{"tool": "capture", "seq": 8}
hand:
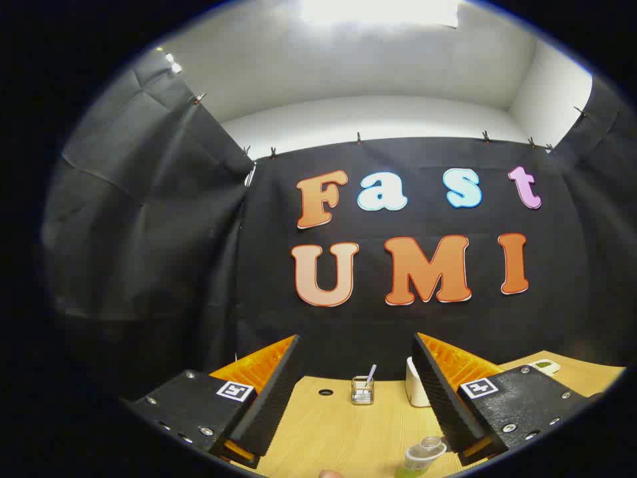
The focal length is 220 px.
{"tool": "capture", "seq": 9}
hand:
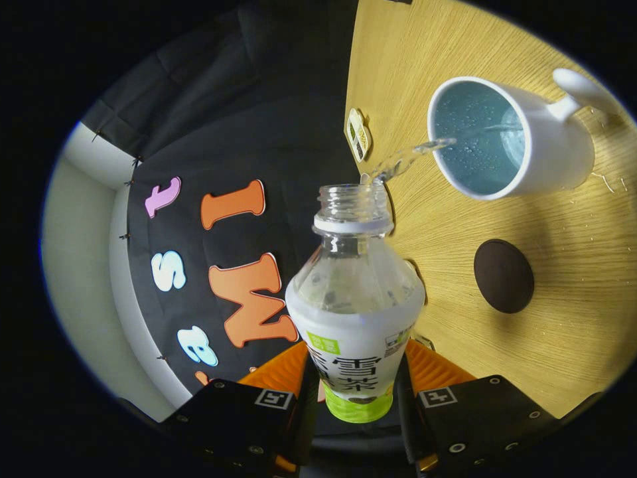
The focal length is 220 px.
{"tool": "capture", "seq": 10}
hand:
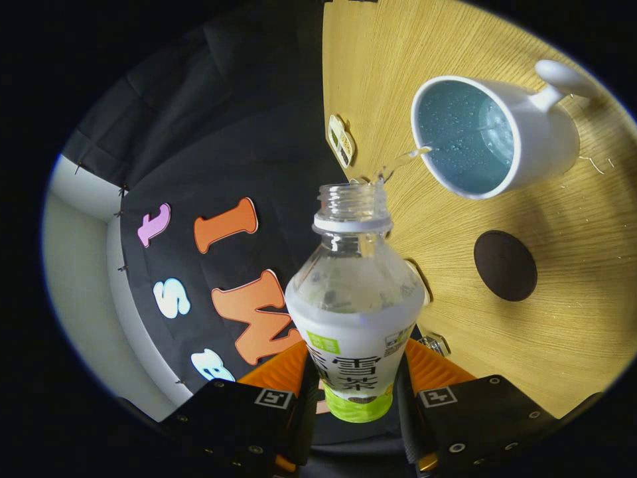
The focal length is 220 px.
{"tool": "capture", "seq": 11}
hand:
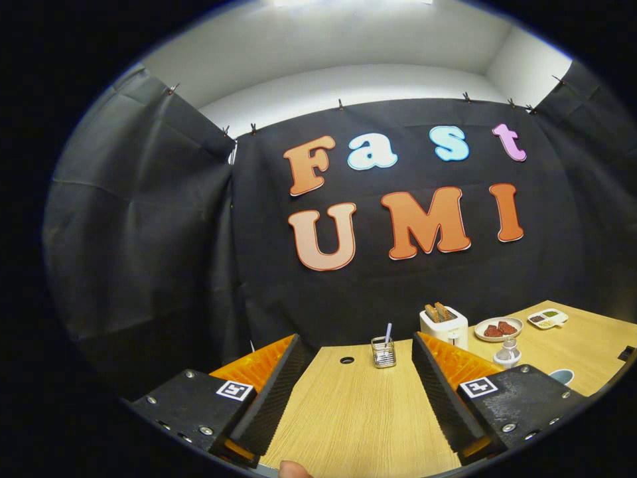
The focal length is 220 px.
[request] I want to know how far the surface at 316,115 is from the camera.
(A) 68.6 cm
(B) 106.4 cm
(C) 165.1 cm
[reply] (B) 106.4 cm
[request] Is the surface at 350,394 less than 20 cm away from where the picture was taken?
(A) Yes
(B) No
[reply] (B) No
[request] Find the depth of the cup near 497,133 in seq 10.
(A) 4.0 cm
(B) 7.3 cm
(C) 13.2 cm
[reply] (C) 13.2 cm
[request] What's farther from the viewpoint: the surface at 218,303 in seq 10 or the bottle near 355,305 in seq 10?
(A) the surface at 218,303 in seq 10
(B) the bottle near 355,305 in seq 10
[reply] (A) the surface at 218,303 in seq 10
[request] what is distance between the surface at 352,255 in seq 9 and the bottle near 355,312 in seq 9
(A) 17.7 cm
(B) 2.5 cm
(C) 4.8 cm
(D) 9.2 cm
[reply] (B) 2.5 cm
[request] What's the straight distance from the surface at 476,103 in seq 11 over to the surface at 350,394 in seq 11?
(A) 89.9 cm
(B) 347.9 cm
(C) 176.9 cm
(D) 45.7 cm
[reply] (C) 176.9 cm
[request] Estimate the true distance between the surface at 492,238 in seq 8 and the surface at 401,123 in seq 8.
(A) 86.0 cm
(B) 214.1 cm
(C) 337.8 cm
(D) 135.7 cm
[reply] (D) 135.7 cm
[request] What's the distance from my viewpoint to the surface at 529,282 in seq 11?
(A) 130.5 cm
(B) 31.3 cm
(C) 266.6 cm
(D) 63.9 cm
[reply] (D) 63.9 cm
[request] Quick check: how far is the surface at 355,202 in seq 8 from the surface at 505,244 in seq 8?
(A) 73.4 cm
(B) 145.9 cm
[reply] (A) 73.4 cm
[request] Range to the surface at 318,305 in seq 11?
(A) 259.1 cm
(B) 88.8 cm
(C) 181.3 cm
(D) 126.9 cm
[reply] (B) 88.8 cm
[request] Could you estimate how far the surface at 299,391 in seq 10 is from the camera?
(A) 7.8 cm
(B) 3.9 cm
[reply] (A) 7.8 cm
